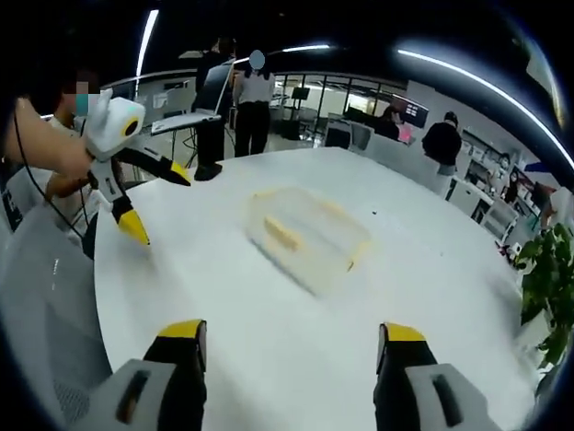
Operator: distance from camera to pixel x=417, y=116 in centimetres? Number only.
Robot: 208.0
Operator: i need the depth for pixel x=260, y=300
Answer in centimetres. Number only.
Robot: 22.6
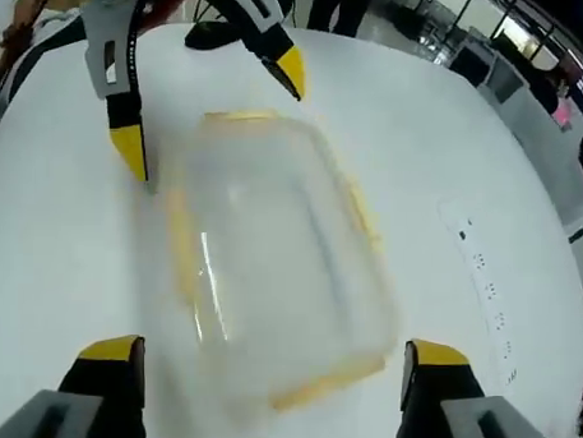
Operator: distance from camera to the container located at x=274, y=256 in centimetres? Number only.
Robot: 21.1
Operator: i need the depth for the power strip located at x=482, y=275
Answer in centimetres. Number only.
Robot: 26.7
